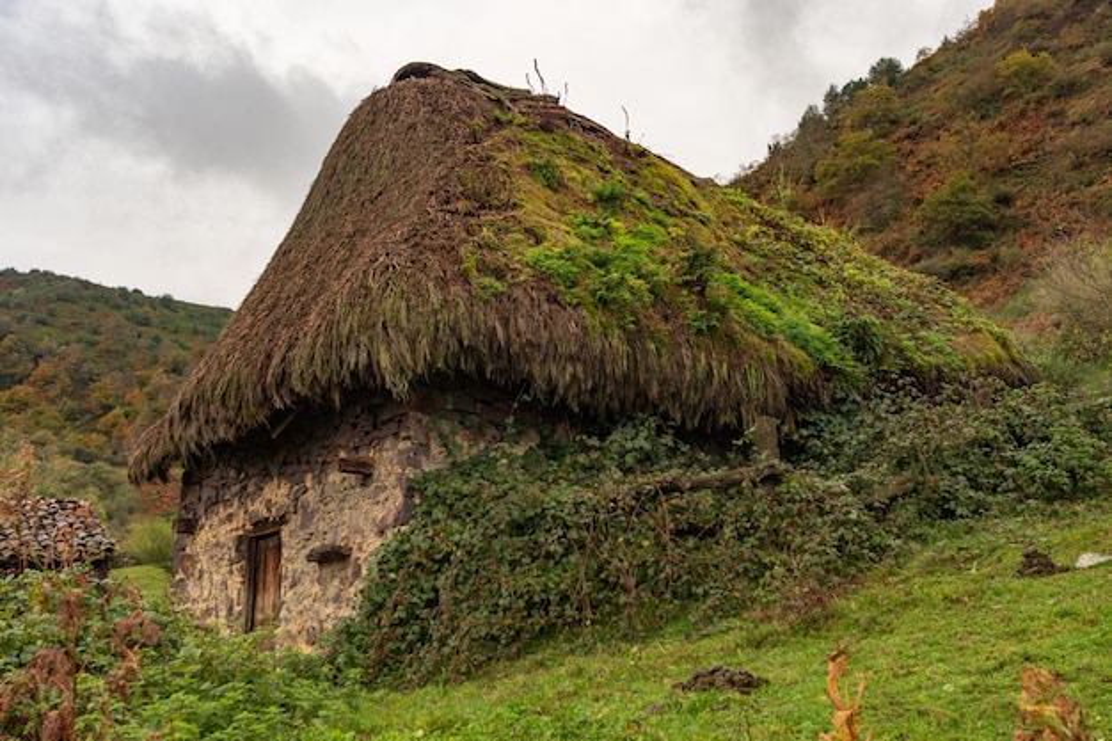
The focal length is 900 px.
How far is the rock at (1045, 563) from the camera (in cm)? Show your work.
Opposite edges: (1017, 568), (1069, 568)
Actual size ~ 30.6 cm
Size in pixels = 1069 - 1017 = 52 px
Distance = focal length * actual size / size in pixels = 900 * 30.6 / 52 = 529.6 cm
